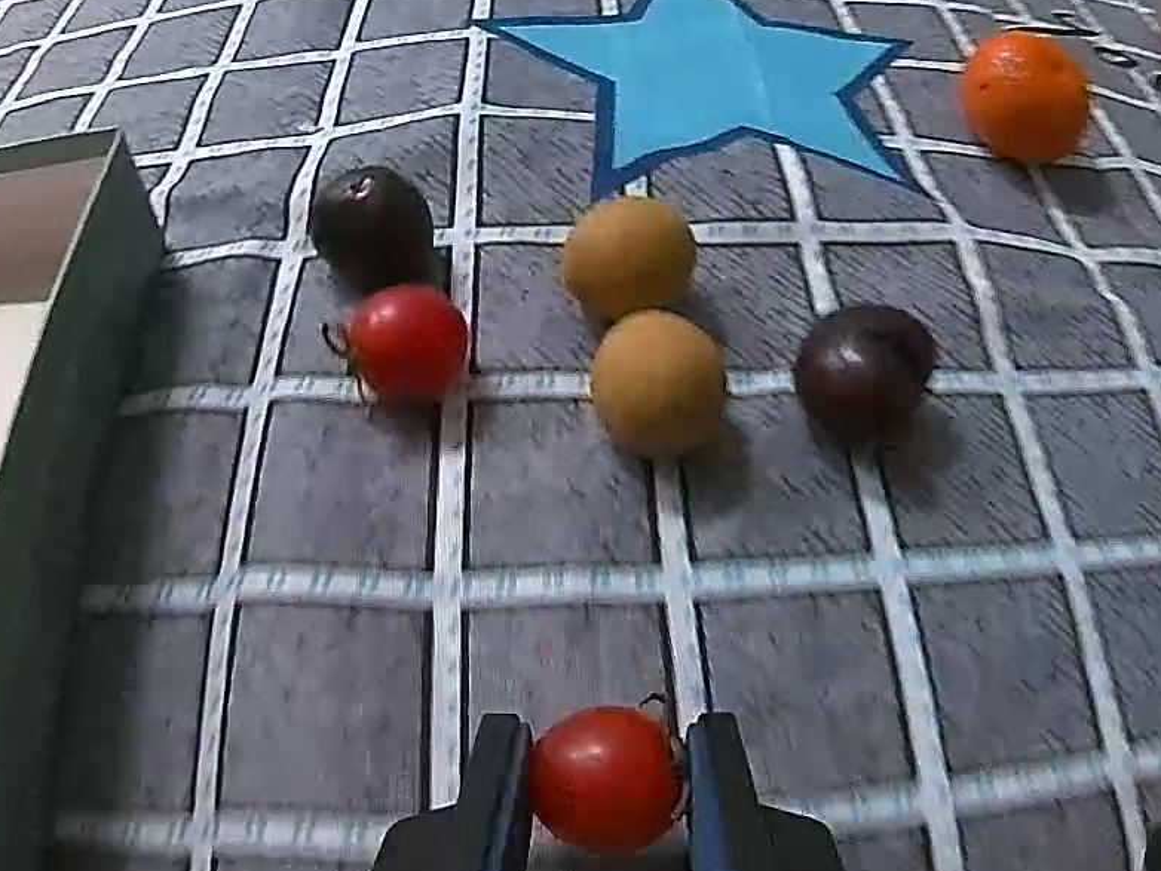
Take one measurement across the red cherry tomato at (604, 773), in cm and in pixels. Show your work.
True size: about 2.0 cm
Edge pixels: (592, 706), (620, 854)
Size in pixels = sqrt((620 - 592)^2 + (854 - 706)^2) = 151 px
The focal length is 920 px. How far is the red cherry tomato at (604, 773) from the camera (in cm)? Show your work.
Distance from the camera = focal length * true size / size in pixels = 920 * 2.0 / 151 = 12.2 cm
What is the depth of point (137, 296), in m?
0.178
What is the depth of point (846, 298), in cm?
19.5
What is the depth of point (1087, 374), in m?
0.189
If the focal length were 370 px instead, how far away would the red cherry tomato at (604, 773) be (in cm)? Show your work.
Distance from the camera = focal length * true size / size in pixels = 370 * 2.0 / 151 = 4.9 cm
